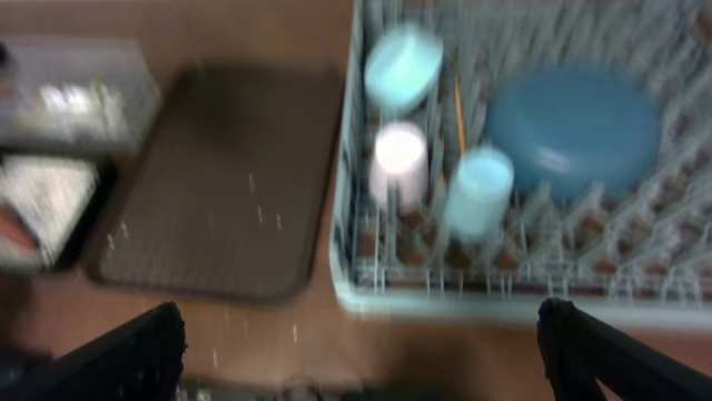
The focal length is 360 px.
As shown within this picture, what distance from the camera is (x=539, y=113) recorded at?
1.347 ft

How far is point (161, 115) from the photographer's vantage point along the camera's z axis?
588mm

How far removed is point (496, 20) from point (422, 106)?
0.699ft

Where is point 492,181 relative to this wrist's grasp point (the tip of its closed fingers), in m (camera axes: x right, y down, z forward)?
(0.140, -0.053, 0.267)

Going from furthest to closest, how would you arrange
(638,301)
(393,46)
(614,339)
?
(393,46) > (638,301) > (614,339)

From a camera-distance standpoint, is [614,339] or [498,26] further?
[498,26]

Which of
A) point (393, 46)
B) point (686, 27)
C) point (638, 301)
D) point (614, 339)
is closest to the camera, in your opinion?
point (614, 339)

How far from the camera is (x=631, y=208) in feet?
1.384

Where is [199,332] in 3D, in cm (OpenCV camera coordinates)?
(-17.9, 15.7, 42.1)

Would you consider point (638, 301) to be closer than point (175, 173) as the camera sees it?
Yes

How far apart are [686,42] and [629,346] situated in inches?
25.88

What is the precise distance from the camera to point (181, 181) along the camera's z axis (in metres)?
0.522

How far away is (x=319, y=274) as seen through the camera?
17.40 inches

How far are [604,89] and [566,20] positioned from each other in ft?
0.777

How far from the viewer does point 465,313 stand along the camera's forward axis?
1.332 ft

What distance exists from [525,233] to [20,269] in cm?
65.0

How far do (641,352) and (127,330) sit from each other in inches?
3.91

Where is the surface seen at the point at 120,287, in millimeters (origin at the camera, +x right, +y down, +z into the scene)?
(-291, 112, 449)

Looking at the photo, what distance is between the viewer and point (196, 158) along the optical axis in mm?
540

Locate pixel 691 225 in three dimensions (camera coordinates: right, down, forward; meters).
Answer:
(0.384, 0.030, 0.405)

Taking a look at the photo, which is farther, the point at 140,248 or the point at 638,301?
the point at 140,248

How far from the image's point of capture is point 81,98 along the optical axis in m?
0.577

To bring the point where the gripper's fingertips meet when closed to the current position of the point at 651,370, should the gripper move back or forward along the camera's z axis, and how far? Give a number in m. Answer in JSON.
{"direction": "back", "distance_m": 0.035}

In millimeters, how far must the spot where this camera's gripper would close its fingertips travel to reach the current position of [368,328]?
333

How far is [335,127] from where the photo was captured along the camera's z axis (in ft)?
1.791

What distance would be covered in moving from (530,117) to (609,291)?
0.685 feet

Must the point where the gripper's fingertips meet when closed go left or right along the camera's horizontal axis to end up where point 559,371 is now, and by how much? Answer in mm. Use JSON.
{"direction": "right", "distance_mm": 50}
